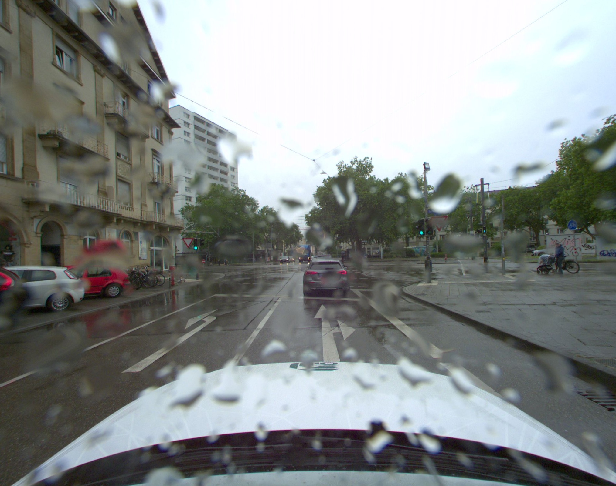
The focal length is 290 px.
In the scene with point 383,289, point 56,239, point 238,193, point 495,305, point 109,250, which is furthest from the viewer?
point 238,193

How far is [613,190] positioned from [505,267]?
3928cm

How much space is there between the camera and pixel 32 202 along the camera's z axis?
48.2 ft

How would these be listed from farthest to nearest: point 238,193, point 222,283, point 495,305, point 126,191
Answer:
point 238,193
point 222,283
point 126,191
point 495,305

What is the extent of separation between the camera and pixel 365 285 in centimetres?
1042

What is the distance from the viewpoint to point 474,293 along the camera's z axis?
9.22 meters

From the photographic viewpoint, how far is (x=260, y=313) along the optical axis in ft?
25.5

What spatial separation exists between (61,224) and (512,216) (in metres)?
81.5

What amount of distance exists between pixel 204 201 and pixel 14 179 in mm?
63204

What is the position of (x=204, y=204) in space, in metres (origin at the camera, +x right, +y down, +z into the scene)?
(-26.51, -9.65, 75.86)

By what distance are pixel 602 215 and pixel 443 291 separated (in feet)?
159

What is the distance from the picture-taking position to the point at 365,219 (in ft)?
190

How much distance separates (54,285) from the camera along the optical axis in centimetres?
960

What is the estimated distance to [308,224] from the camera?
60.8 metres

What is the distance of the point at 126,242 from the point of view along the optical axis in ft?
76.7

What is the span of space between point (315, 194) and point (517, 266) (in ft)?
182

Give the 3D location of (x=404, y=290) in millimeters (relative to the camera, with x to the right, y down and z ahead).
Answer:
(3755, 1823, 11386)

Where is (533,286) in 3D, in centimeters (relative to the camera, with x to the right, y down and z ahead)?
(812, 155, 1054)

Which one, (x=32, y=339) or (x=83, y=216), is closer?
(x=32, y=339)

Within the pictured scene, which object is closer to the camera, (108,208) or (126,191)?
(108,208)

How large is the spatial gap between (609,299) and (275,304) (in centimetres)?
868

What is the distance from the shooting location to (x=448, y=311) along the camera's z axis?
7.21 m

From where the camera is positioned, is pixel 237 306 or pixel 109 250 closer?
pixel 237 306
